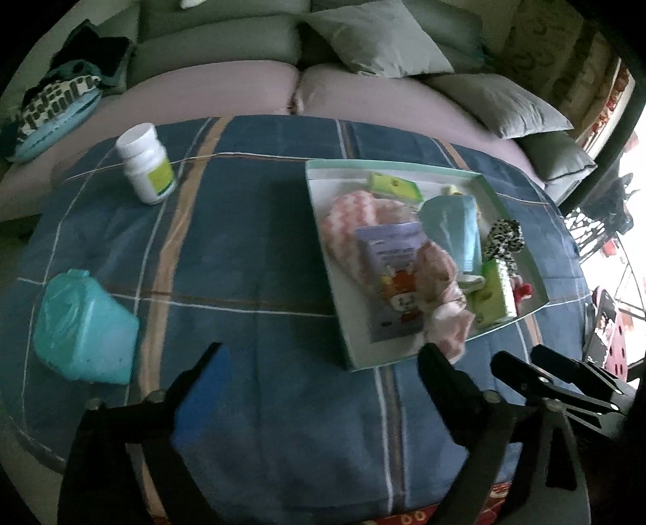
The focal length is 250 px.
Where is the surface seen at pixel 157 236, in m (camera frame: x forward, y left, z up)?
(0.232, 0.184, 0.047)

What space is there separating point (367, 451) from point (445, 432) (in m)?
0.077

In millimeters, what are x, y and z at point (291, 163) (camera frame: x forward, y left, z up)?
(301, 39, 151)

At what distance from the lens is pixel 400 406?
0.601 ft

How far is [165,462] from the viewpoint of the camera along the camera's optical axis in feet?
0.143

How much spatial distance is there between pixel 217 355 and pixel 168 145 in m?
0.390

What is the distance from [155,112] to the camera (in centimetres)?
38.9

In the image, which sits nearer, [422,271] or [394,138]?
[422,271]

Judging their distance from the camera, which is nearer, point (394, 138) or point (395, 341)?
point (395, 341)

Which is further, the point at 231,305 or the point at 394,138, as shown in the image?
the point at 394,138

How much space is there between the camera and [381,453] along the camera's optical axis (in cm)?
16.3

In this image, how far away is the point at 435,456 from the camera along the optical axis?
6.36 inches

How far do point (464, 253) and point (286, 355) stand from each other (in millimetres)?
185

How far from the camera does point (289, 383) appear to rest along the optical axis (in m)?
0.184

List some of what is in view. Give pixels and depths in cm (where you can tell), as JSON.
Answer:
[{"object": "pink cloth", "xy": [442, 299], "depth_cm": 16.9}, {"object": "green tissue pack", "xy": [494, 292], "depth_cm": 20.2}, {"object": "teal plastic bag", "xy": [82, 327]}, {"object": "pale green tray", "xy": [333, 274]}, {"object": "white pill bottle", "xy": [147, 165], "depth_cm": 20.9}]

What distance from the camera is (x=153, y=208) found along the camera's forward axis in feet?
0.816

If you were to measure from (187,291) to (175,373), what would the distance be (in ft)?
0.254

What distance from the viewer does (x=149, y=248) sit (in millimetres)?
224
